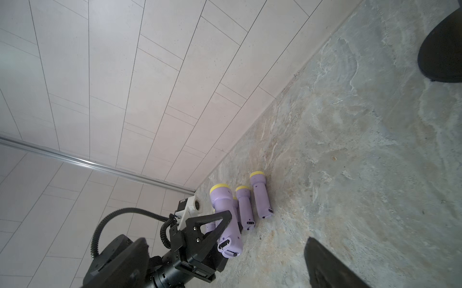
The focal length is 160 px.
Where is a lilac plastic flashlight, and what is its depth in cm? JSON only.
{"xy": [257, 176], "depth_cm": 48.0}
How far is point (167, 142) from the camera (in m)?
0.73
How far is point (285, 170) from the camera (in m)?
0.44
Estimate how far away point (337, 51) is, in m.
0.41
